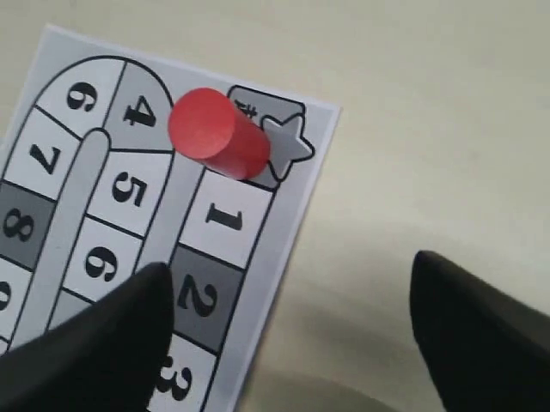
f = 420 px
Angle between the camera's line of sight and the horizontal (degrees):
73°
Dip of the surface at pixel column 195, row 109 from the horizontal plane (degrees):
2°
